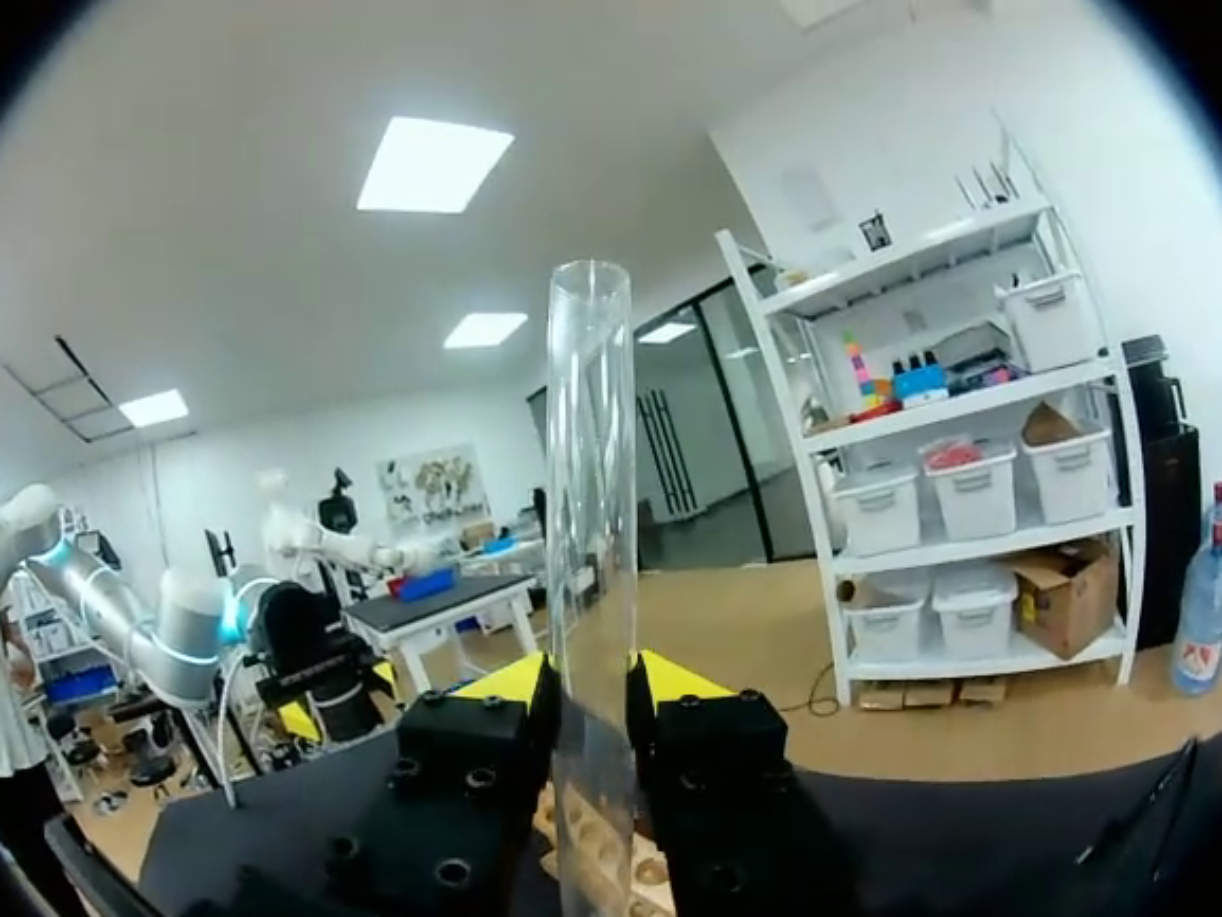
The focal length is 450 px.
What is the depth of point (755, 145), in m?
1.525
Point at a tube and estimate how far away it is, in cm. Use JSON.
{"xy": [591, 496], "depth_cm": 9.7}
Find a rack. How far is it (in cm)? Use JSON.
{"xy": [903, 276], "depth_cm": 119.5}
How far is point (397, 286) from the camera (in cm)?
266.8
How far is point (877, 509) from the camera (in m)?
1.184
